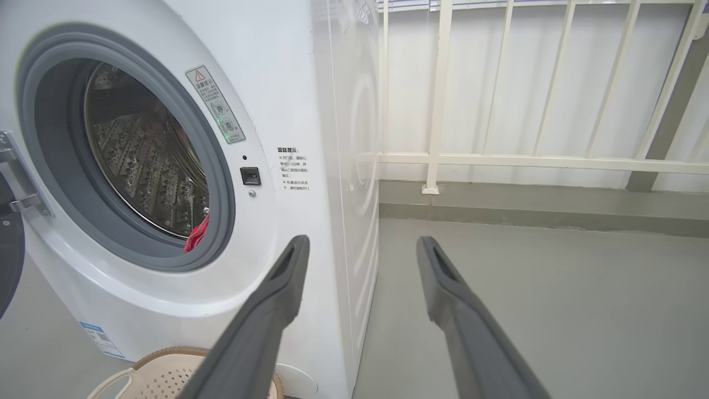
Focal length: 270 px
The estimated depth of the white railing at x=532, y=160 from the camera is 103.2 cm.
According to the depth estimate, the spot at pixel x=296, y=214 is 30.3 cm from the camera.
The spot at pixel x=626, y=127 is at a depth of 95.5 cm.
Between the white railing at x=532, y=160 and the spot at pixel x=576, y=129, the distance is 20.6 cm.
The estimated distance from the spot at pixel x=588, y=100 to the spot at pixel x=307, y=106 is 118.9 cm.
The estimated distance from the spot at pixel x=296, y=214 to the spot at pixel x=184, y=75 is 18.5 cm.
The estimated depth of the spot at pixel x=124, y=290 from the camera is 45.5 cm.
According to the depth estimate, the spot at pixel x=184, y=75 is 27.6 cm from the camera.
